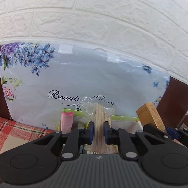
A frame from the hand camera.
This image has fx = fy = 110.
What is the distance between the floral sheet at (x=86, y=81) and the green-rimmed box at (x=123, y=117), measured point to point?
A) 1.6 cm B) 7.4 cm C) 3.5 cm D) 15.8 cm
D
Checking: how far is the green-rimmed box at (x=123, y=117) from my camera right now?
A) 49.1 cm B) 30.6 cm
B
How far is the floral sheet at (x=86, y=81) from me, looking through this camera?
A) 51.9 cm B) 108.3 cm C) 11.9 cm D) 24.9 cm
D
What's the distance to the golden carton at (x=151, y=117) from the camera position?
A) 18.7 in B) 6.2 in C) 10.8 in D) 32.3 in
B
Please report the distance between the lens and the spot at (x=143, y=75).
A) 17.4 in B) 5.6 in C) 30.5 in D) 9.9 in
D
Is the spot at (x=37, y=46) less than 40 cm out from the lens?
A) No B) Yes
B
